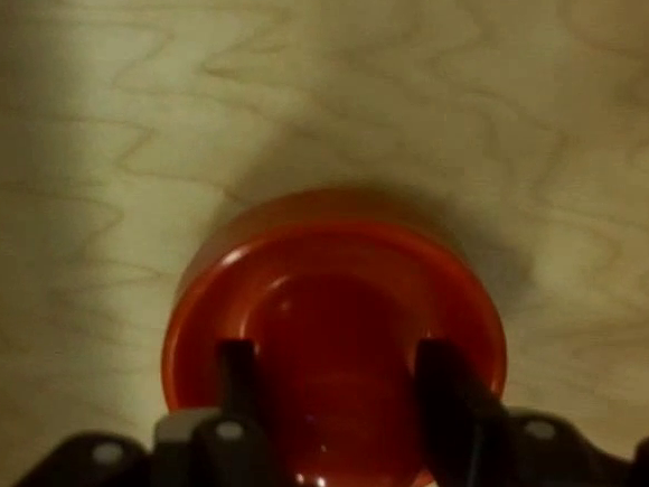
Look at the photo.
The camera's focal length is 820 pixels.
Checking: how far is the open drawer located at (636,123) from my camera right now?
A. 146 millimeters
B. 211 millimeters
B. 211 millimeters
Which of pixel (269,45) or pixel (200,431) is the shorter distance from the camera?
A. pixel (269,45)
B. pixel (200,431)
B. pixel (200,431)
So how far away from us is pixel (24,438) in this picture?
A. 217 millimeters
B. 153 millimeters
A. 217 millimeters
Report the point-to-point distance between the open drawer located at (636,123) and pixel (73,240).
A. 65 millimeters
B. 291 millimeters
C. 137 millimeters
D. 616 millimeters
C. 137 millimeters
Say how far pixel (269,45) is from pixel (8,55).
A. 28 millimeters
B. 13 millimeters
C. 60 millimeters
C. 60 millimeters
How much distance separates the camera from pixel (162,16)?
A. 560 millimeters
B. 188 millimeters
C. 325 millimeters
B. 188 millimeters
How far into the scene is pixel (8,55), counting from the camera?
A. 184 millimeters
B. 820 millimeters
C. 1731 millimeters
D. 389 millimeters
A. 184 millimeters
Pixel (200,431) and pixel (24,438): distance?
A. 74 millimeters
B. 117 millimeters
B. 117 millimeters
